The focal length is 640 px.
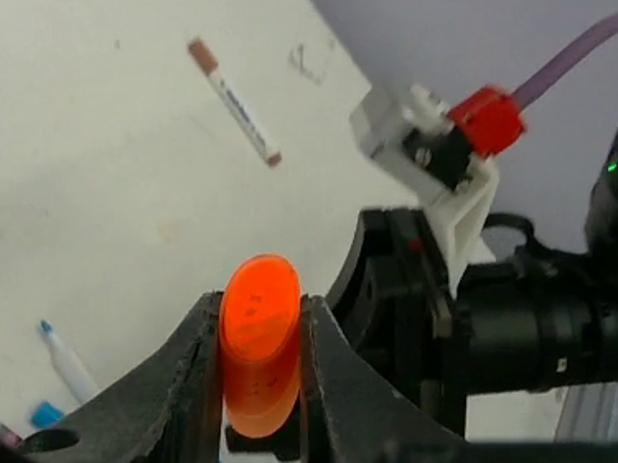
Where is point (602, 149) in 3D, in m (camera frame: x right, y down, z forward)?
(0.306, -0.086, 0.663)

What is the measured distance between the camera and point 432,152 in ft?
0.723

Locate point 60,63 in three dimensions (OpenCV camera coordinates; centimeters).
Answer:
(-17.0, -11.5, 43.2)

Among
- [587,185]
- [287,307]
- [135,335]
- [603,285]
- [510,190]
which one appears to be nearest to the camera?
[287,307]

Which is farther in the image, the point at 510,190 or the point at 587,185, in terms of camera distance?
the point at 510,190

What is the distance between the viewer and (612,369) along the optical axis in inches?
10.43

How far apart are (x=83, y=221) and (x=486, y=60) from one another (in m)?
0.474

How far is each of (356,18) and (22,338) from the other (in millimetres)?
538

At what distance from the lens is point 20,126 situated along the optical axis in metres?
0.393

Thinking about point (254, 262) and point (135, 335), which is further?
point (135, 335)

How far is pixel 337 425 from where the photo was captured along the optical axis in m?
0.078

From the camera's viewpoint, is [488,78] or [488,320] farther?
[488,78]

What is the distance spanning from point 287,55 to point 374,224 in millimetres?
388

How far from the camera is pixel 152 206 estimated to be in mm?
433

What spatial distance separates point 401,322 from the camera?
244 millimetres

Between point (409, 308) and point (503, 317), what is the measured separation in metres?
0.044

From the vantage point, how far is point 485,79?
27.23 inches

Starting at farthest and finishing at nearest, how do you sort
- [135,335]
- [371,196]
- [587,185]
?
[587,185], [371,196], [135,335]

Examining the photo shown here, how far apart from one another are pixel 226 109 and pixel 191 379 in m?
0.447

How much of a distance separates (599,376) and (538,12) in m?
0.479

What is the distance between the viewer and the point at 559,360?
0.261 m

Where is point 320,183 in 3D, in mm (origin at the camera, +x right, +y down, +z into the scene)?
(10, -42, 565)

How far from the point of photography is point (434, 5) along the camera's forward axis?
685mm
